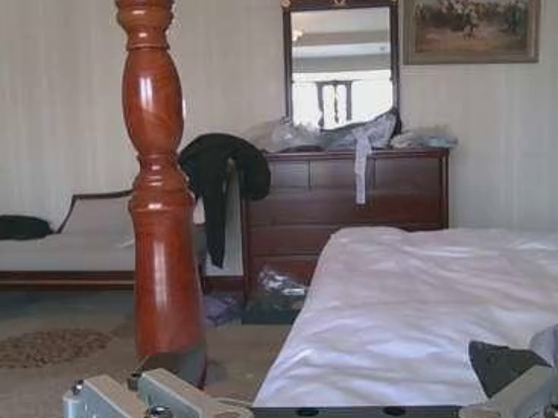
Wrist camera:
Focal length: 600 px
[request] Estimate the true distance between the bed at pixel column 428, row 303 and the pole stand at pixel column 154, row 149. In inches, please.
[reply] 20 inches.
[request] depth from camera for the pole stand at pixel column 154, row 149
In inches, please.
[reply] 31 inches.
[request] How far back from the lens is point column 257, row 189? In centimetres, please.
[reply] 334 centimetres.
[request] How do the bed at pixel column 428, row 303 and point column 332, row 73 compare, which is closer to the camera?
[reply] The bed at pixel column 428, row 303.
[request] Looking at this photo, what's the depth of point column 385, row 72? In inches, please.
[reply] 145 inches.
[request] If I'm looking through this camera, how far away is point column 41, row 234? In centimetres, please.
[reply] 393 centimetres.
